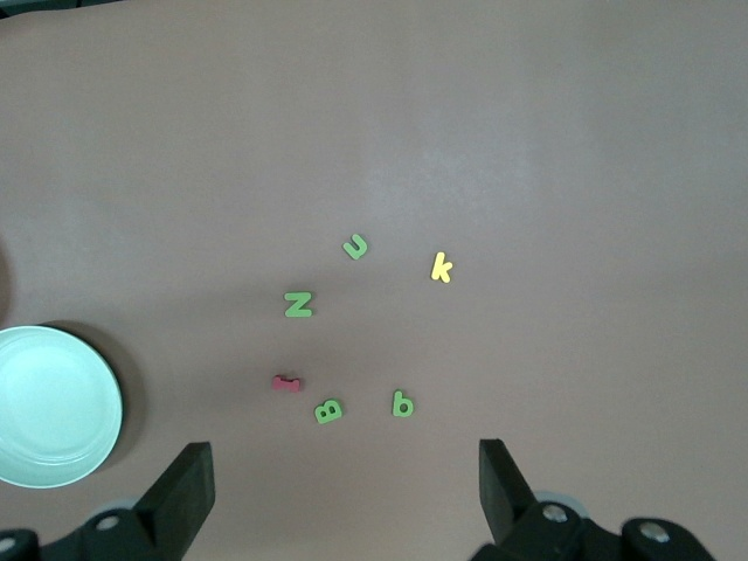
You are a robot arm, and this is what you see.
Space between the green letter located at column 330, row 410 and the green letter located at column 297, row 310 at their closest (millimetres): 105
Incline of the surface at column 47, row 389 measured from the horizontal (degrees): 1
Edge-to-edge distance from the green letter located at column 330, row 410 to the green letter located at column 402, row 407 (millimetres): 63
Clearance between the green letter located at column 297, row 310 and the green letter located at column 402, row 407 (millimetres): 140
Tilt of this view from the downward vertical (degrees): 6
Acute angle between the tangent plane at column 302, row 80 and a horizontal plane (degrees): 0
